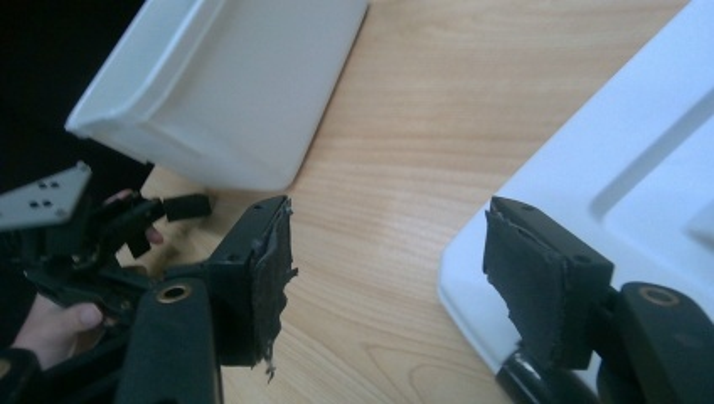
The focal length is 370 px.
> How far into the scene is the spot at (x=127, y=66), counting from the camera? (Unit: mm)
338mm
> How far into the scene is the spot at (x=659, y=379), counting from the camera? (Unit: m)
0.050m
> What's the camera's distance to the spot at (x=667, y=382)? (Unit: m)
0.048m
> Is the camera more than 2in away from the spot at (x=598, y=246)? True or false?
true
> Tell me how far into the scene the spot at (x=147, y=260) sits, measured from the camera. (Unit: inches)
15.4in
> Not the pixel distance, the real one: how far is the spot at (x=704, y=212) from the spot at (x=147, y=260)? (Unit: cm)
44.0cm
